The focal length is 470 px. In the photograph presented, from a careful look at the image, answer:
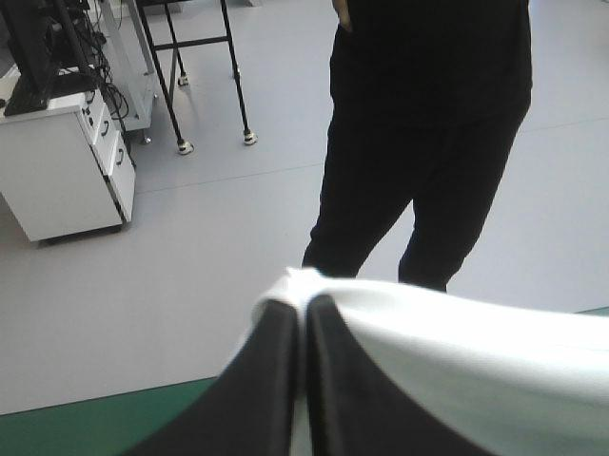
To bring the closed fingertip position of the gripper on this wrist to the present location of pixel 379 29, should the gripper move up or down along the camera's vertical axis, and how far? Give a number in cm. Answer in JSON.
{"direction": "up", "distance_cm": 28.7}

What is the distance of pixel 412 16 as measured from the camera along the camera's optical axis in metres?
0.671

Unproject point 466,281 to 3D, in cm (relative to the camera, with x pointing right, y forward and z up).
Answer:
(55.9, 159.4, -26.0)

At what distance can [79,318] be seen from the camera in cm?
177.0

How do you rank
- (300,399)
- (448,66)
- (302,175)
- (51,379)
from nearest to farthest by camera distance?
(300,399), (448,66), (51,379), (302,175)

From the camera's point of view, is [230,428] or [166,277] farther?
[166,277]

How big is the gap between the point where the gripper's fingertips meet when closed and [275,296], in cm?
1.4

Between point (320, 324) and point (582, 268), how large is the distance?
1.778 m

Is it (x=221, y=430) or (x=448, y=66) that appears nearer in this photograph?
(x=221, y=430)

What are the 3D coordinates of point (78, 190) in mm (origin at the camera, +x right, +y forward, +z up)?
(-928, 1981, 60)

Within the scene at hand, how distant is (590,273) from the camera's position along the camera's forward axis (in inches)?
62.23

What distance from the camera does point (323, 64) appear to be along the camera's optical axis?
3319 millimetres

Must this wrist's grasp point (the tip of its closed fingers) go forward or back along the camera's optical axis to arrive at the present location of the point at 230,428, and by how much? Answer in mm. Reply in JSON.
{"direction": "back", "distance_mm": 56}

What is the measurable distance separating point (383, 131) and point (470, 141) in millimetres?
187

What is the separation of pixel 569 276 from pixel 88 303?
5.681 feet

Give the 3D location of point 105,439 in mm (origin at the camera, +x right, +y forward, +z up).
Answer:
(-209, 509, -252)

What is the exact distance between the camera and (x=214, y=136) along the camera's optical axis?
2679 mm

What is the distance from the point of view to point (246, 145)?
8.391ft

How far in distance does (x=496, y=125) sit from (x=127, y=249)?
5.404 ft

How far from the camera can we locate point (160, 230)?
2.109m

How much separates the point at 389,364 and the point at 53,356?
1821mm

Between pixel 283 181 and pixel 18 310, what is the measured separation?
1.216 meters

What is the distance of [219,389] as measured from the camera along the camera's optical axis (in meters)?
0.076

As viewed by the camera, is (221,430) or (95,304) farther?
(95,304)

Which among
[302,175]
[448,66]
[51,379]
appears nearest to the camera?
[448,66]

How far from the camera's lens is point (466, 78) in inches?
29.48

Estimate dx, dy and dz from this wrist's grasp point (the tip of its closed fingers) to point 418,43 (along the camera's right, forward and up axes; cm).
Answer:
(17.1, 57.4, 26.9)
